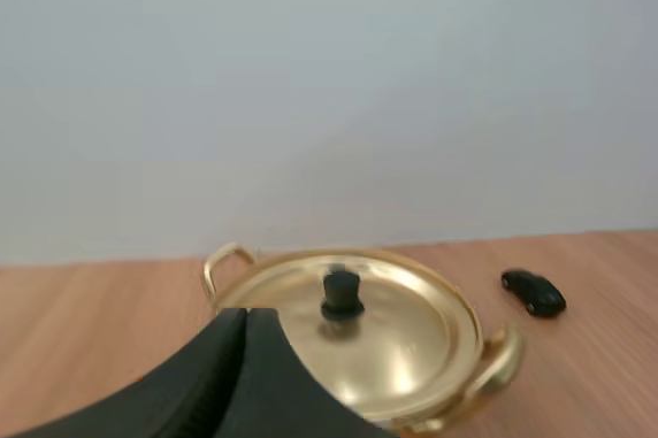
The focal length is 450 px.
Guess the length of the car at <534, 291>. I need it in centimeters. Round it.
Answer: Measured end to end, the car at <534, 291> is approximately 6 cm.
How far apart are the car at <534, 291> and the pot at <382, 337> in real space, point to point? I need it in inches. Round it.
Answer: As the crow flies, the car at <534, 291> to the pot at <382, 337> is 8 in.
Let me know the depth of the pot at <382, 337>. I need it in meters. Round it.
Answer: The distance from the camera to the pot at <382, 337> is 0.26 m.
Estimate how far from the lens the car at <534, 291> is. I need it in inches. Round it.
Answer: Looking through the camera, the car at <534, 291> is about 16 in away.
